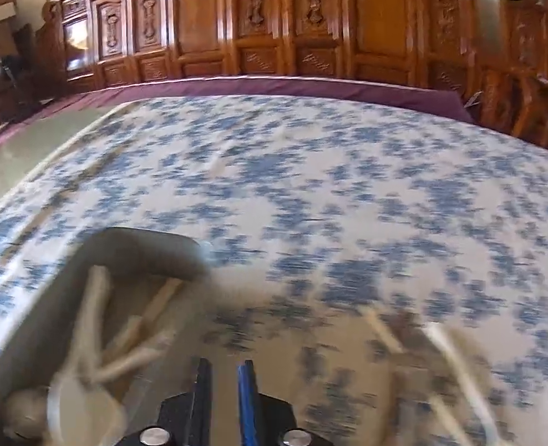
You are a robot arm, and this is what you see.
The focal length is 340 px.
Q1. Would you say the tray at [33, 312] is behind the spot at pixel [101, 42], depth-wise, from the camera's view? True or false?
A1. false

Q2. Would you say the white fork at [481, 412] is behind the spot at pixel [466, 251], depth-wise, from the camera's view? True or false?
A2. false

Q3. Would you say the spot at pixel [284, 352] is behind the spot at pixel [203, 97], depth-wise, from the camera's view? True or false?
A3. false

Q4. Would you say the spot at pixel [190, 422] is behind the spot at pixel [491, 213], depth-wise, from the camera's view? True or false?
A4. false

